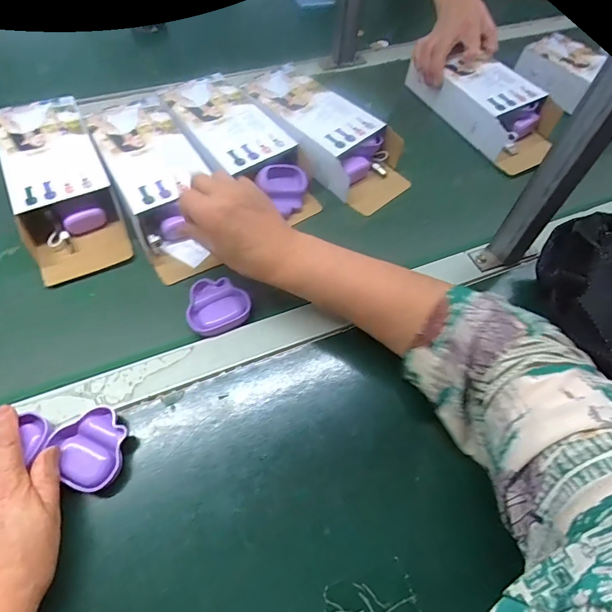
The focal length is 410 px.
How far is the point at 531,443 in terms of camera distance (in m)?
0.258

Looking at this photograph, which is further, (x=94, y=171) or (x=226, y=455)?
(x=94, y=171)

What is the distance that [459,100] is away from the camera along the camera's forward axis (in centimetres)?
55.5

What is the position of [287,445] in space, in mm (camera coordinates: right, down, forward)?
(-17, 124, 364)

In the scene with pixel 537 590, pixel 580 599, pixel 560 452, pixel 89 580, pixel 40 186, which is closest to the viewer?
pixel 580 599

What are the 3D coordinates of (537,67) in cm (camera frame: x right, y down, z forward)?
(32.6, -33.6, 57.9)

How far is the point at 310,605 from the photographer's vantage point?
30.6 centimetres

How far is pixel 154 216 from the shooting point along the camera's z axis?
470 mm

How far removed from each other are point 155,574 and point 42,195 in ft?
1.236

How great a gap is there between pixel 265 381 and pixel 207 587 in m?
0.166

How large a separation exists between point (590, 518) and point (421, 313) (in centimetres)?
17.7

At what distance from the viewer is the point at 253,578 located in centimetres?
31.5

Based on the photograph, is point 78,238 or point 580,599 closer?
point 580,599

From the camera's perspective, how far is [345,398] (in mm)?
386

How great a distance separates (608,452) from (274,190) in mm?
393

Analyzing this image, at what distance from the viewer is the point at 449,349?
0.339m

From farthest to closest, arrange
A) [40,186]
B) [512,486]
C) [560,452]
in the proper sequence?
[40,186] > [512,486] > [560,452]

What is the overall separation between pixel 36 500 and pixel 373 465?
0.859 ft

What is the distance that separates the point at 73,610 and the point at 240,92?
1.815 feet

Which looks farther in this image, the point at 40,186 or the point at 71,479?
the point at 40,186

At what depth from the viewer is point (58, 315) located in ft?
1.429

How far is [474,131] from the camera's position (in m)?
0.556

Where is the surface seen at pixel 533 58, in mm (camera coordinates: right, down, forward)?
(324, -352, 585)
